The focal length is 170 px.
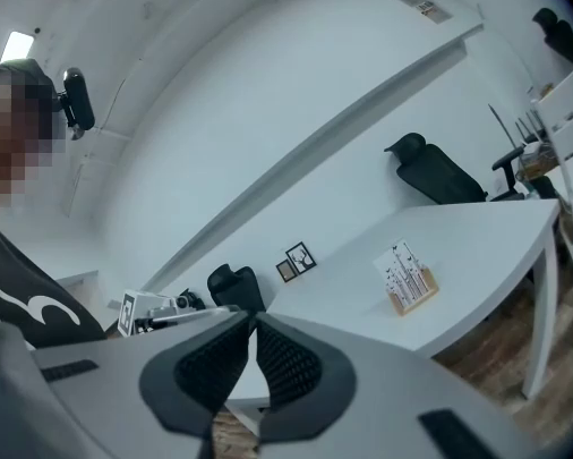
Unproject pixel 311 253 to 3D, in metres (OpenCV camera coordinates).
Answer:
(0.185, 0.171, 1.235)

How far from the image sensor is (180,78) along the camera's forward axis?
1169 millimetres

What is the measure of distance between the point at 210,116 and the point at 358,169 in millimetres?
1206

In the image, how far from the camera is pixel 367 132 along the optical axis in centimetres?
106.1

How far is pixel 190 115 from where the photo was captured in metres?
1.188

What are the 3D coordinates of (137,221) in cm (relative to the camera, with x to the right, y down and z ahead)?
(-161.4, -9.3, 145.3)

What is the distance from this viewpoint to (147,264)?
147.4cm

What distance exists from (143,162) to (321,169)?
176.6 centimetres

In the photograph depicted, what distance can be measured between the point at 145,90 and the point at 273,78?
134.8 centimetres

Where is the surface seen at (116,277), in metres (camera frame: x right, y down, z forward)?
(-2.443, 0.706, 1.711)

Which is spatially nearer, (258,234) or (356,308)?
(356,308)

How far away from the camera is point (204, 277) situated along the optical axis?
1.472 meters

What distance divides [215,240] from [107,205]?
1.899 meters

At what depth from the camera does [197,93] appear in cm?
115.0

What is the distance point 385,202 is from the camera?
1095 millimetres

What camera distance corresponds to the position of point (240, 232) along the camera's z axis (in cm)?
134.2

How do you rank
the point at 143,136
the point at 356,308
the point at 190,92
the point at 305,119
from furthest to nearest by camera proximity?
the point at 143,136 → the point at 190,92 → the point at 305,119 → the point at 356,308

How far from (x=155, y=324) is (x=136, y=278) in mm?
2201

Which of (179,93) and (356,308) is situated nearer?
(356,308)

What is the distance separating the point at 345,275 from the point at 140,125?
2398mm

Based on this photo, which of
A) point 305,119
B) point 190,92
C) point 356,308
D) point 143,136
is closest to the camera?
point 356,308

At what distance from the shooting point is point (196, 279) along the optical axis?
149.8cm
